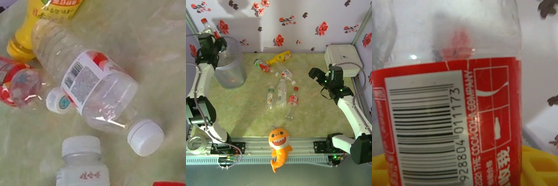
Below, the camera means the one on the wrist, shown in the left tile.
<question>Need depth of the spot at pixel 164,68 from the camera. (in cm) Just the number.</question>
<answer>36.7</answer>
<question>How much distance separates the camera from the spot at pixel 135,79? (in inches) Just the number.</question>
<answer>15.5</answer>
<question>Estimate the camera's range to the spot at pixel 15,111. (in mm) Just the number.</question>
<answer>541</answer>
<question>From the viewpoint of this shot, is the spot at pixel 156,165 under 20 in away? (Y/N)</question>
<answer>Y.</answer>
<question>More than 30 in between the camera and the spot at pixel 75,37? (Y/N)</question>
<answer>N.</answer>
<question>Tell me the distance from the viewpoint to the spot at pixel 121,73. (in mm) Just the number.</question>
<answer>360</answer>
